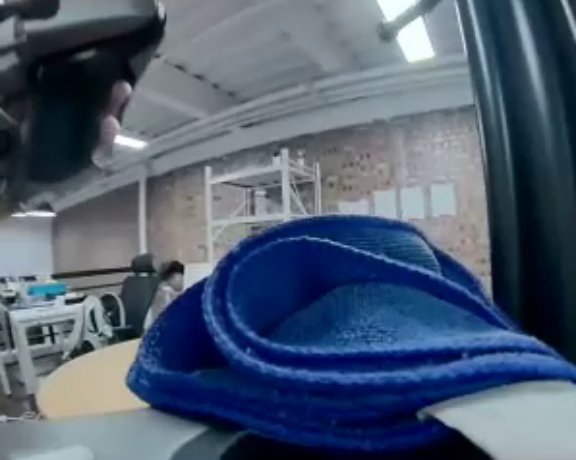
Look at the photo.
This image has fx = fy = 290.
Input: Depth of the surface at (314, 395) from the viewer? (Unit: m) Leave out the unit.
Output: 0.07
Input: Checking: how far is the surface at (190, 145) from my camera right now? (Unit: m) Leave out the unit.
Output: 3.90
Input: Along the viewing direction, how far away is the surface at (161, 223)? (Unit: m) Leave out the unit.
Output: 4.19
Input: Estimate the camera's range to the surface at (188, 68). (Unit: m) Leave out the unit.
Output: 2.70
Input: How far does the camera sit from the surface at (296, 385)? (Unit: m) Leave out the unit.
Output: 0.07
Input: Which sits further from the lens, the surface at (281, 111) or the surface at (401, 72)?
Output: surface at (281, 111)
